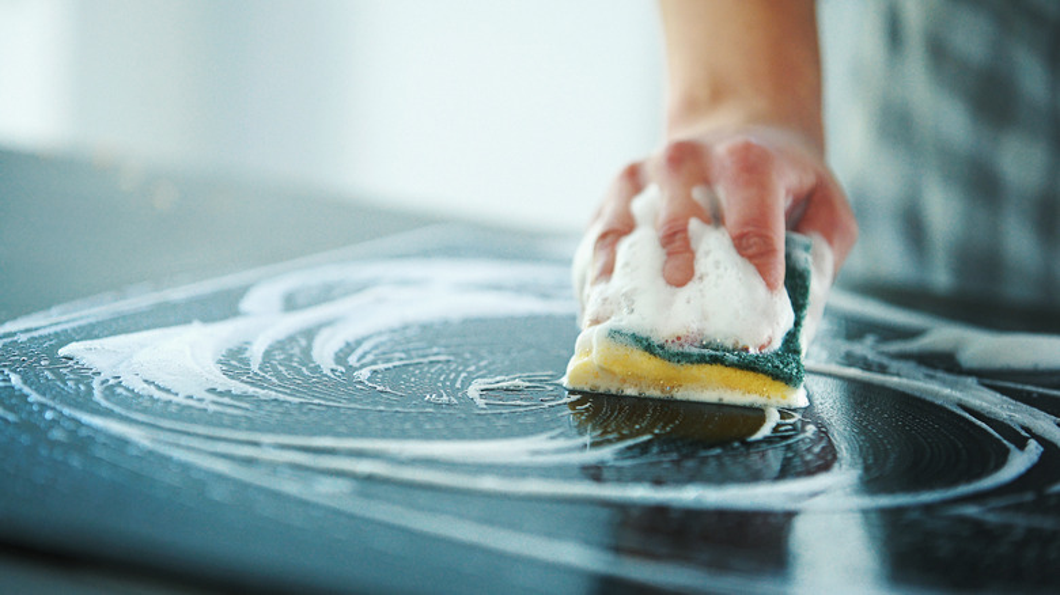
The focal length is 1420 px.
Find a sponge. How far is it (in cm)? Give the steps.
Pixel: (695, 344)
Edges: (578, 338), (811, 322)
Apparent size = √((811 − 578)² + (338 − 322)²) = 234 px
Real size ≈ 7.8 cm
Depth = focal length × real size ÷ apparent size = 1420 × 7.8 ÷ 234 = 47.3 cm
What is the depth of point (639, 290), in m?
0.484
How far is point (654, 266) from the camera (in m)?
0.491
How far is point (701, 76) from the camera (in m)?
0.623
